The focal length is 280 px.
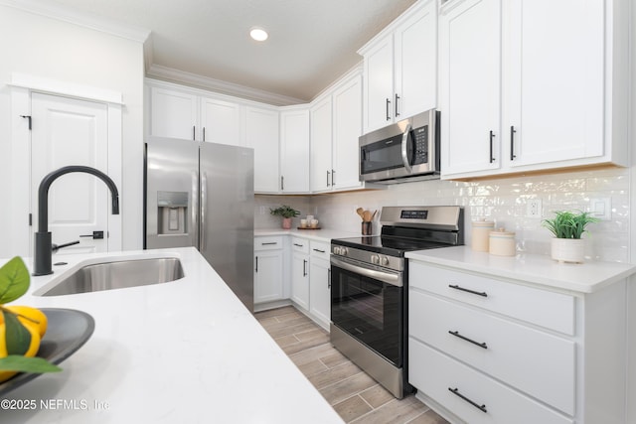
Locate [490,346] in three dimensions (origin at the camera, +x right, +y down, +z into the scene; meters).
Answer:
(0.79, 0.61, 1.29)

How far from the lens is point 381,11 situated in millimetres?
2270

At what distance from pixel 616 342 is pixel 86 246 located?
11.3 feet

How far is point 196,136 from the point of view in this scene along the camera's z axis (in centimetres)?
304

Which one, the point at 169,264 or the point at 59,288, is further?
the point at 169,264

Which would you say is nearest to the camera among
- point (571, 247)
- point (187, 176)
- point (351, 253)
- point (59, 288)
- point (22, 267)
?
point (22, 267)

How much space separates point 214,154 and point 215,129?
1.97 feet

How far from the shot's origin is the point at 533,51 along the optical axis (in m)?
1.38

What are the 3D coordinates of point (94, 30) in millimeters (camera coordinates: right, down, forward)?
(-1896, -1545, 2391)

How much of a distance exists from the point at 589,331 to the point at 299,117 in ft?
10.5

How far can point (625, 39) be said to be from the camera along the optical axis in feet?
4.12

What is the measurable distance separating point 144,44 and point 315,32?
1595mm

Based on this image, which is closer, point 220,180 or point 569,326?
point 569,326

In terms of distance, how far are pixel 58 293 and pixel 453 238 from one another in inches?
85.1

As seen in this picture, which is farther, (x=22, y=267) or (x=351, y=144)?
(x=351, y=144)

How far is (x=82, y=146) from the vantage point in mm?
2352

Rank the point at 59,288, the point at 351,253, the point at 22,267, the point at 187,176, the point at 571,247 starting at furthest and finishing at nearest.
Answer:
the point at 187,176 → the point at 351,253 → the point at 571,247 → the point at 59,288 → the point at 22,267

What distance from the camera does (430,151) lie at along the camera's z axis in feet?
6.10

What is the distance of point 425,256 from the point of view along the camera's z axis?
157 cm

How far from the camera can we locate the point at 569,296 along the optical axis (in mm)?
1048

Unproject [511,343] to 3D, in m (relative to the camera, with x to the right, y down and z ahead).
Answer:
(0.83, 0.57, 1.21)

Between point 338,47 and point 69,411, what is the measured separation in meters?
3.07

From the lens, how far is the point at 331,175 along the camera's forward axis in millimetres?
3094
